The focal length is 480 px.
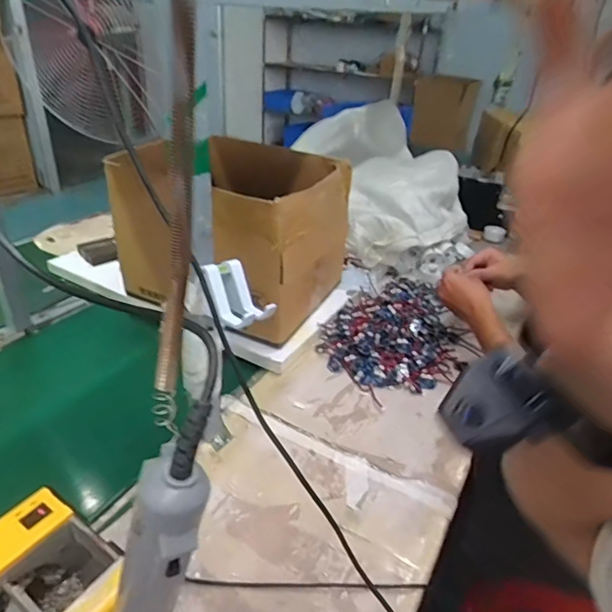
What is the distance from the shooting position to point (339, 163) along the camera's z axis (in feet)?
2.657

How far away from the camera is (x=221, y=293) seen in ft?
1.655

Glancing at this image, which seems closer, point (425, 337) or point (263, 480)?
point (263, 480)

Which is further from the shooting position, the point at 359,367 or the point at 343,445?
the point at 359,367

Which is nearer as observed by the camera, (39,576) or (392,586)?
(39,576)

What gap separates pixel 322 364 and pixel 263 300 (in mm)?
151

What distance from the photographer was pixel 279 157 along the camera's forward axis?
904 millimetres

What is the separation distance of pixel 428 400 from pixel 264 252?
339 millimetres

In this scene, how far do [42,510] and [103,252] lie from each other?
70.1cm

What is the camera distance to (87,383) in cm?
69.5

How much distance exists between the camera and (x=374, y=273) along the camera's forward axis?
99.1 centimetres

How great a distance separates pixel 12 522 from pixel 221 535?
226mm

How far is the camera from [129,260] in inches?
33.24

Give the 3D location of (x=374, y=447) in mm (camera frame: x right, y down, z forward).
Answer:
(95, 197, 661)

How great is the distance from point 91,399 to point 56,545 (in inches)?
12.48

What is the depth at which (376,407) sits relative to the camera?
0.715m

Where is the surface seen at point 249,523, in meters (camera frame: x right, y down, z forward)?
(-0.065, 0.251, 0.548)

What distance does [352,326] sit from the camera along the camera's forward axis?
0.830 metres

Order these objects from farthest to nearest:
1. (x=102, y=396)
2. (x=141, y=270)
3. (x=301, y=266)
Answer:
1. (x=141, y=270)
2. (x=301, y=266)
3. (x=102, y=396)

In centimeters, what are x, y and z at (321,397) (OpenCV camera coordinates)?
(2.4, 14.2, 73.4)

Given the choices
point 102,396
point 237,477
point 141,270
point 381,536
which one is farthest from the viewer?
point 141,270

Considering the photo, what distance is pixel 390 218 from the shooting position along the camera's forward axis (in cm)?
103.8

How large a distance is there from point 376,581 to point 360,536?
0.052m
